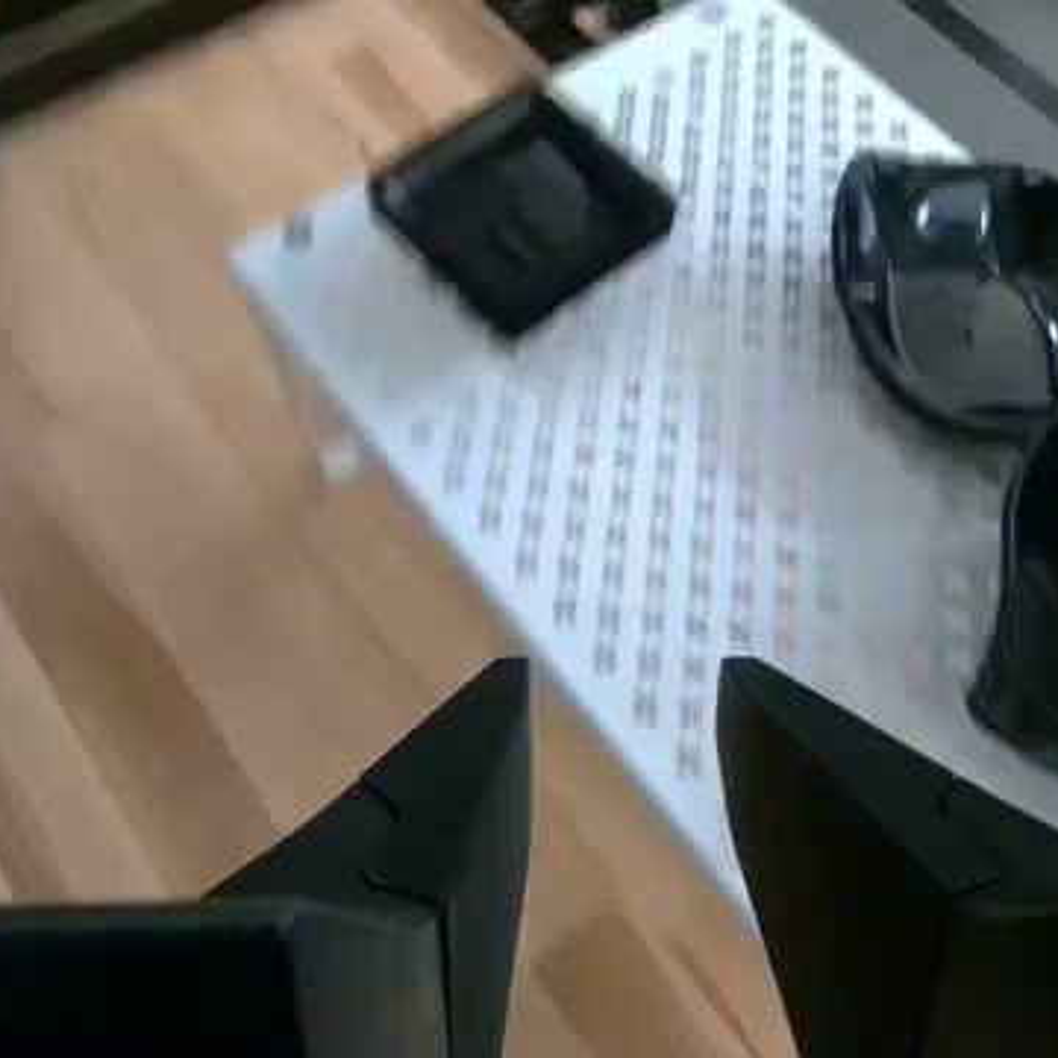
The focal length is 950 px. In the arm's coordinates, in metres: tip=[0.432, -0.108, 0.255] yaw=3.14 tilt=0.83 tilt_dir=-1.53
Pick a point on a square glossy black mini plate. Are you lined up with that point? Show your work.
Square glossy black mini plate: at (518, 204)
Spot straight below the gripper: (607, 910)
Offset right in the image ≈ -0.023 m
Offset up in the image ≈ 0.170 m
Image right, in the arm's axes = (cos(yaw), sin(yaw)) = (cos(3.14), sin(3.14)) = (-1.000, 0.002)
Image up, in the arm's axes = (-sin(yaw), cos(yaw)) = (-0.002, -1.000)
Move = offset right · image right + offset up · image up = -0.023 · (-1.000, 0.002) + 0.170 · (-0.002, -1.000) = (0.023, -0.170) m
New position = tip + move = (0.432, -0.108) + (0.023, -0.170) = (0.455, -0.278) m
Length of the move = √(0.023² + (-0.170)²) = 0.172 m
Lined up (within 0.02 m)? 0.172 ≥ 0.02, so no
